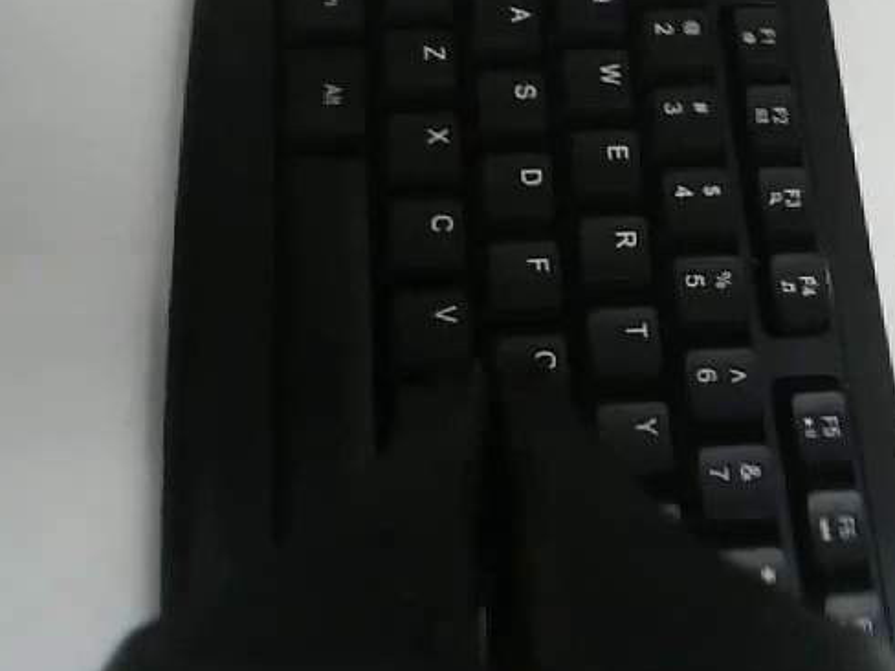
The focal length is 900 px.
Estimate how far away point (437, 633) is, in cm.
5.6
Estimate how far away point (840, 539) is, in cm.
17.3
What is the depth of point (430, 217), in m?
0.181
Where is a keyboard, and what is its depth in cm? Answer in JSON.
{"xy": [516, 112], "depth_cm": 18.9}
